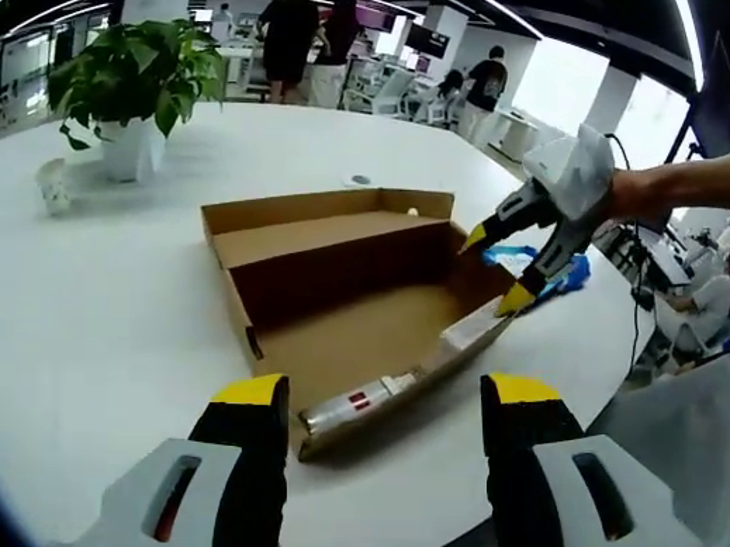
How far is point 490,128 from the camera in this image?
3645mm

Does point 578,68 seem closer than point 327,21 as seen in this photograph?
No

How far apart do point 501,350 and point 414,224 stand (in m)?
0.205

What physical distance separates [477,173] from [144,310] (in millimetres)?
927

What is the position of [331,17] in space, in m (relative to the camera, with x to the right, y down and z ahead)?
(-0.364, -2.288, 1.940)

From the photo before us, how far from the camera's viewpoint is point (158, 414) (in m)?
0.203

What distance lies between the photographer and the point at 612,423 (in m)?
0.285

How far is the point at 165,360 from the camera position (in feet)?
0.794

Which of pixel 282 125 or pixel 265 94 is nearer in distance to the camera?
pixel 282 125

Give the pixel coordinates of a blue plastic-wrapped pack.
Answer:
(556, 287)

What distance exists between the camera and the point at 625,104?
2.733 m

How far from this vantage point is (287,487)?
0.196 metres

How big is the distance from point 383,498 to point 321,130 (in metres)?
0.868

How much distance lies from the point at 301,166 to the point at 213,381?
0.482m

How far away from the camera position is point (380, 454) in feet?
0.777

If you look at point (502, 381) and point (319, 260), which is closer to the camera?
point (502, 381)

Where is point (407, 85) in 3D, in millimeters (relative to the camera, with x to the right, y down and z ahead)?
(386, -1827, 2457)

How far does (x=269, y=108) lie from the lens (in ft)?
2.834
